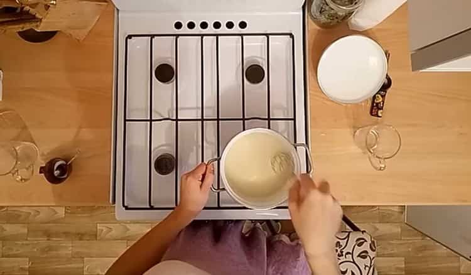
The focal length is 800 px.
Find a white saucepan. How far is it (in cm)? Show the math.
Position in the image: (258, 168)
Endpoints: (213, 191), (301, 143)
Apparent size = sqrt((301 - 213)^2 + (191 - 143)^2) = 100 px
Real size ≈ 23.6 cm
Distance = focal length * real size / apparent size = 800 * 23.6 / 100 = 188.8 cm
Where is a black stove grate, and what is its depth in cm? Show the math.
Position in the image: (203, 118)
Endpoints: (122, 176), (292, 35)
Apparent size = sqrt((292 - 122)^2 + (176 - 35)^2) = 221 px
Real size ≈ 56.7 cm
Distance = focal length * real size / apparent size = 800 * 56.7 / 221 = 205.2 cm
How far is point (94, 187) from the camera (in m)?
2.02
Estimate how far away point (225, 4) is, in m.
2.01
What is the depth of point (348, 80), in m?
1.99
